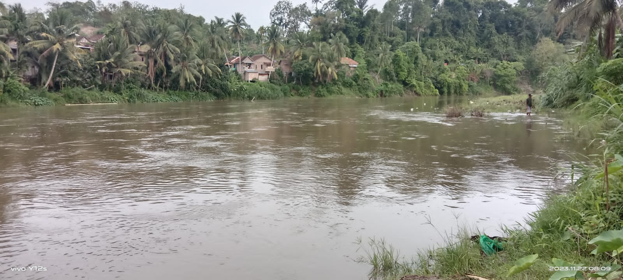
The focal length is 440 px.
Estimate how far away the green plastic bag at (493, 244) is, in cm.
434.8
